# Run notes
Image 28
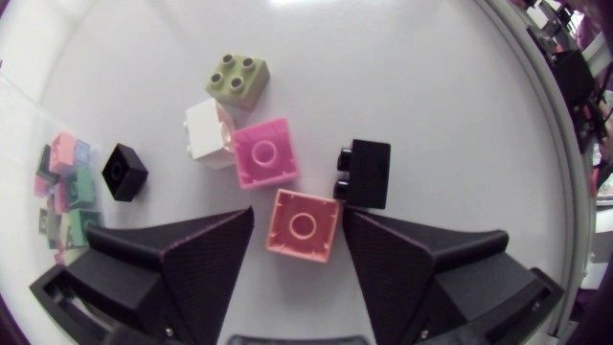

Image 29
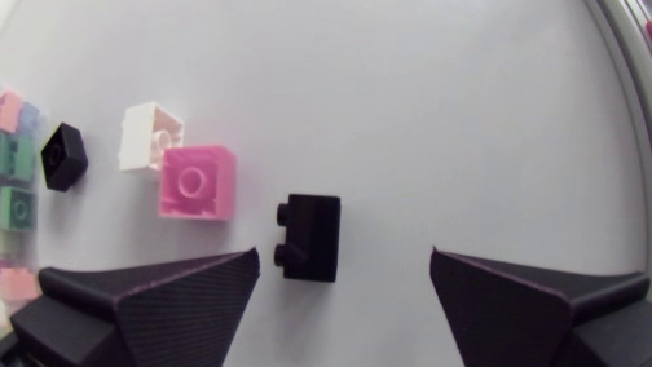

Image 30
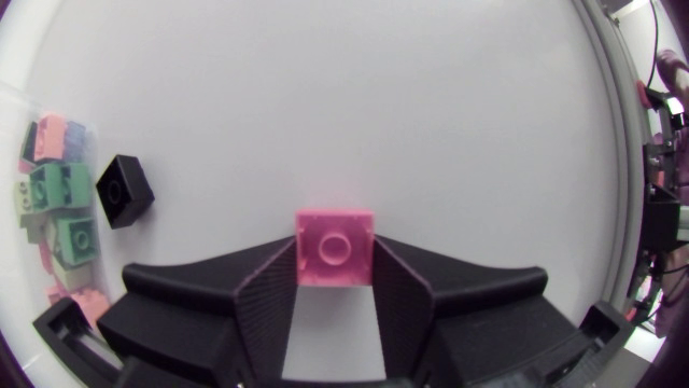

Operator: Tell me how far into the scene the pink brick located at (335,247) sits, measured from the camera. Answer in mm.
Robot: 97 mm
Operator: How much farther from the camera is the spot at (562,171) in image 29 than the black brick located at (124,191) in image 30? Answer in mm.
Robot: 36 mm
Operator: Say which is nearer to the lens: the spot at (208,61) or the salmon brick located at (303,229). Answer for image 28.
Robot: The salmon brick located at (303,229)
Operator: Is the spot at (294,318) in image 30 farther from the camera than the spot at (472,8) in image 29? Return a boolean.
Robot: False
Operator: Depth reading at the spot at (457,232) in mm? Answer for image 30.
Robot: 117 mm
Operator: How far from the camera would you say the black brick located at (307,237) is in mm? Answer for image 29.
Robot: 104 mm
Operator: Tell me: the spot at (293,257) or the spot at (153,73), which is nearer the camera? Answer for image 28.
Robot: The spot at (293,257)
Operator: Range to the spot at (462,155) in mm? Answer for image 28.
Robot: 122 mm
